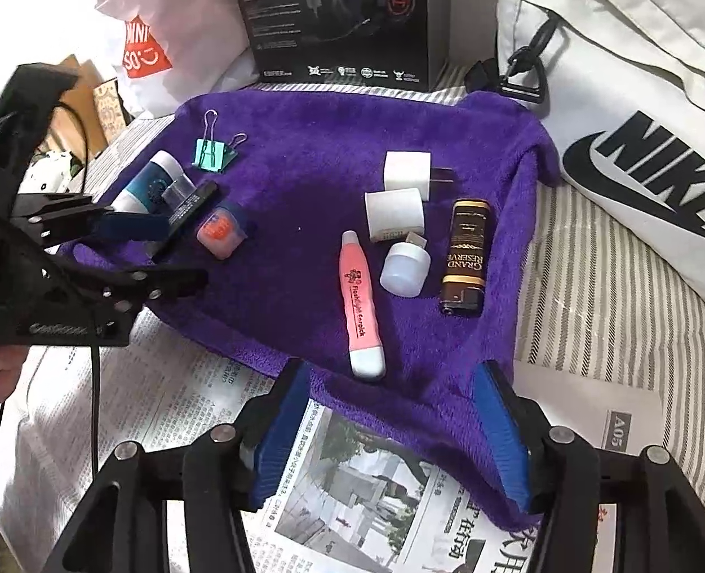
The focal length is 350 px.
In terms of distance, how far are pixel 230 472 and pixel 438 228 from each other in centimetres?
17.8

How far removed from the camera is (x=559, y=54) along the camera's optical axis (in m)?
0.144

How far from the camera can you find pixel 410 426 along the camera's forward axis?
0.125m

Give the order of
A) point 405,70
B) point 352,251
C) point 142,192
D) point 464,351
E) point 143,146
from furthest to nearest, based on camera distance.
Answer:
point 143,146, point 405,70, point 142,192, point 352,251, point 464,351

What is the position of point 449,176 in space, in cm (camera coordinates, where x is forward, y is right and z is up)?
(20.9, 6.2, 7.1)

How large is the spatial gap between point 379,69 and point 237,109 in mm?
146

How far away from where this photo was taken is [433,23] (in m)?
0.246

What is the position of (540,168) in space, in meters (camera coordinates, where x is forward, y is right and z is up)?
(0.199, 0.125, 0.080)

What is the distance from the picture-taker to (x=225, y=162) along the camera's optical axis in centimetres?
27.4

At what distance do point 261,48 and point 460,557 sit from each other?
47.0 cm

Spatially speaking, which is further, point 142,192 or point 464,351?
point 142,192

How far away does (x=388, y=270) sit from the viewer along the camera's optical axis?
0.178 metres

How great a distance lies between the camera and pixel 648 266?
171 millimetres

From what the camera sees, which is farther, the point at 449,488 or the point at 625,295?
the point at 625,295

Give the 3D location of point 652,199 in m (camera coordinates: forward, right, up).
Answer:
(0.143, 0.176, 0.052)

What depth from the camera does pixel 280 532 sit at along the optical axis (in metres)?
0.138

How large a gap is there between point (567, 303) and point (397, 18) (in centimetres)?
27.6

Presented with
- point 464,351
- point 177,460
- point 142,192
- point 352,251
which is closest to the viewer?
point 177,460

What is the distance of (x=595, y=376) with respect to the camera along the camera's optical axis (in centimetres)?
14.8

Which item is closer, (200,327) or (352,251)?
(200,327)

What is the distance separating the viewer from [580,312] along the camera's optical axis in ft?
0.551

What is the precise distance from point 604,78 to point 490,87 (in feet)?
0.547

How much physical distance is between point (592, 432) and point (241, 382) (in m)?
0.186
